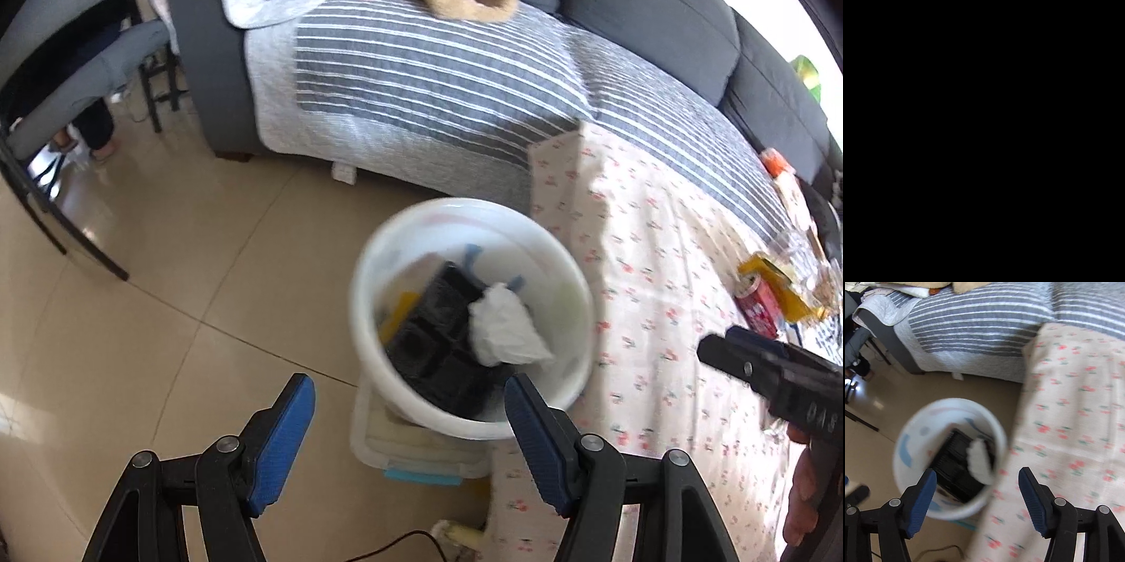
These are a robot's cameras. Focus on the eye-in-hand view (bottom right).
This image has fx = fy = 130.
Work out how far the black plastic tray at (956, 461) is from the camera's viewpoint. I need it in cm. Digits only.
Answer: 29.9
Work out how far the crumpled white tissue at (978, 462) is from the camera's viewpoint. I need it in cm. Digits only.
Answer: 24.9
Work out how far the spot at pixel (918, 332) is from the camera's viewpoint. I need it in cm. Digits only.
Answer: 42.8
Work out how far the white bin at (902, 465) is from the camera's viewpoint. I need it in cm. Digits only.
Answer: 22.7
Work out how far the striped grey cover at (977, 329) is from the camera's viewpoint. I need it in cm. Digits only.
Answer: 35.1
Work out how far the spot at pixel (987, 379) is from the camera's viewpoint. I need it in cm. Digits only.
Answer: 62.8
